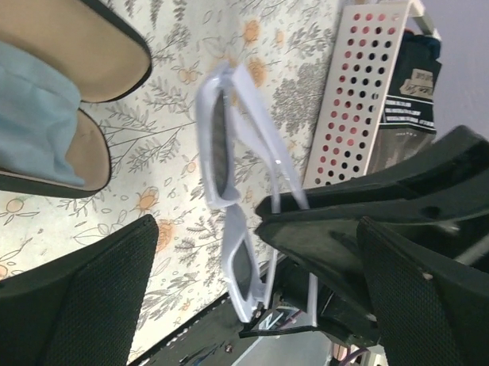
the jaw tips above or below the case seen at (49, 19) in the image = below
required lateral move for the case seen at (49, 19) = left
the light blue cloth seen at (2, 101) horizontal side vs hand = left
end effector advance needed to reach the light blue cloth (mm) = 45
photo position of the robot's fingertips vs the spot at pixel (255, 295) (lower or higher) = higher
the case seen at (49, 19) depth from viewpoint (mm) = 157
